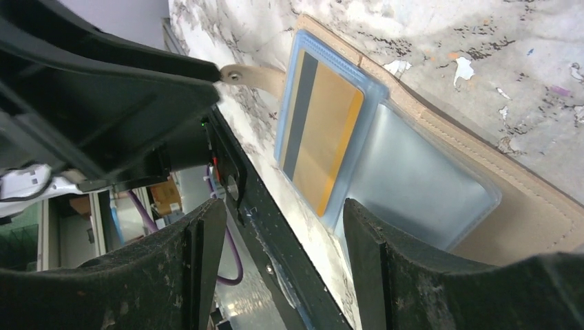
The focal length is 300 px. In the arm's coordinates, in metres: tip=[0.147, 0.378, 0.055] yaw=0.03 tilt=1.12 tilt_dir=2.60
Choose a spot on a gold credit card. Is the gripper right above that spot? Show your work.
Gold credit card: pixel (325, 104)
Spot straight below the gripper: (336, 190)
Error right in the picture ≈ -0.010 m
Error up in the picture ≈ 0.045 m
Picture right, in the arm's axes = (cos(yaw), sin(yaw)) = (cos(0.03), sin(0.03)) = (1.000, 0.030)
Picture up, in the arm's axes = (-sin(yaw), cos(yaw)) = (-0.030, 1.000)
Move = error right * picture right + error up * picture up = -0.010 * (1.000, 0.030) + 0.045 * (-0.030, 1.000) = (-0.011, 0.045) m
New position = tip + move = (0.147, 0.378) + (-0.011, 0.045) = (0.136, 0.423) m
Distance to move = sqrt((-0.011)^2 + 0.045^2) = 0.046 m
Lined up (within 0.02 m)? 0.046 >= 0.02, so no
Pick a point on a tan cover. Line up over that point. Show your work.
Tan cover: pixel (532, 226)
Spot straight below the gripper: (336, 190)
Error right in the picture ≈ 0.086 m
Error up in the picture ≈ 0.019 m (measured in the arm's xy plane; from this camera angle, the point appears below the landing spot)
Picture right, in the arm's axes = (cos(yaw), sin(yaw)) = (cos(0.03), sin(0.03)) = (1.000, 0.030)
Picture up, in the arm's axes = (-sin(yaw), cos(yaw)) = (-0.030, 1.000)
Move = error right * picture right + error up * picture up = 0.086 * (1.000, 0.030) + 0.019 * (-0.030, 1.000) = (0.085, 0.022) m
New position = tip + move = (0.147, 0.378) + (0.085, 0.022) = (0.232, 0.400) m
Distance to move = sqrt(0.085^2 + 0.022^2) = 0.088 m
Lined up to begin with (within 0.02 m)? 0.088 >= 0.02, so no
